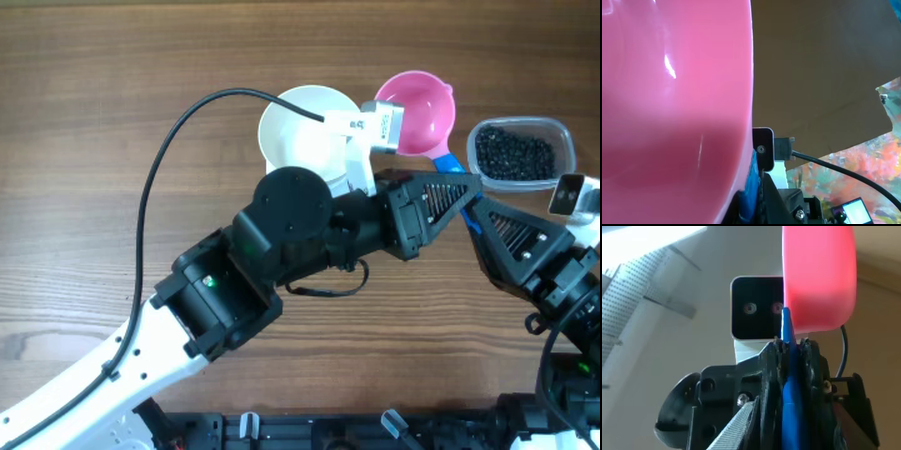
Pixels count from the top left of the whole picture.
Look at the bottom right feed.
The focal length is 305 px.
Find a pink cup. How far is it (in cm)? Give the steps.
Location: (820, 262)
Opposite edges: (783, 266), (856, 266)
Span in the image = 856 − 783 = 73 px
Real span ≈ 3.6 cm
Depth = focal length × real span ÷ span in the image = 305 × 3.6 ÷ 73 = 15.0 cm
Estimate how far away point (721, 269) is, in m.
2.426
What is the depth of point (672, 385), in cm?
221.0
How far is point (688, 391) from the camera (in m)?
0.237
